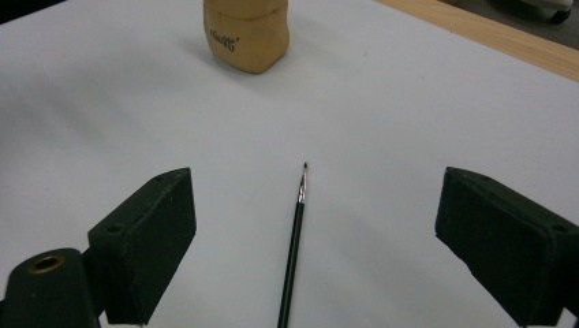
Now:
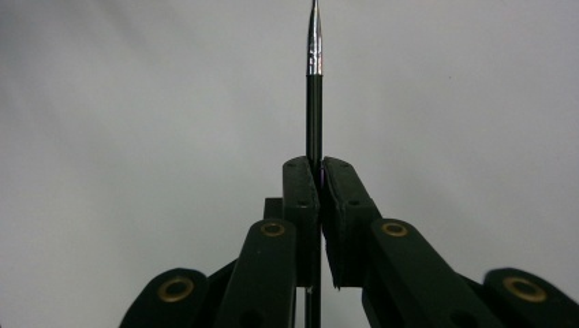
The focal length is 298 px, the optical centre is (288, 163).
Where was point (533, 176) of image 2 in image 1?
hidden
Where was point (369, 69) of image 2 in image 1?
[298, 148]
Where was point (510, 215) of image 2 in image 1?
[437, 247]
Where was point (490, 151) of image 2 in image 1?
[408, 196]
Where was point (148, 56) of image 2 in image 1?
[109, 167]
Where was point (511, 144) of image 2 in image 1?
[423, 188]
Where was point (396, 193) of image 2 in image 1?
[338, 246]
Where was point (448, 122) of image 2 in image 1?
[369, 179]
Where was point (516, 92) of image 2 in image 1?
[416, 148]
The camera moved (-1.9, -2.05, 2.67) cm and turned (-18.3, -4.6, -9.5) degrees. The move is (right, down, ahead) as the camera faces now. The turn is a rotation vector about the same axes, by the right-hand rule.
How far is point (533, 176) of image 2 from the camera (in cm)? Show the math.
In image 1: hidden, so can't triangulate
Depth ≈ 17.5 cm
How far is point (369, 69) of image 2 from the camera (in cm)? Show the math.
In image 1: (298, 148)
Lens distortion: small
Without the rotation = (298, 148) rotated by (18.3, 4.6, 9.5) degrees = (335, 52)
Parallax in x = 335 − 369 = -34 px
Pixels from centre = 335 − 288 = 47 px
Depth = (focal length × move right − pixels from centre × move ahead) / parallax = (298 × (-1.9) − 47 × 2.67) / (-34) = (-566.2 − 125.49) / (-34) = -691.69 / (-34) = 20.3 cm
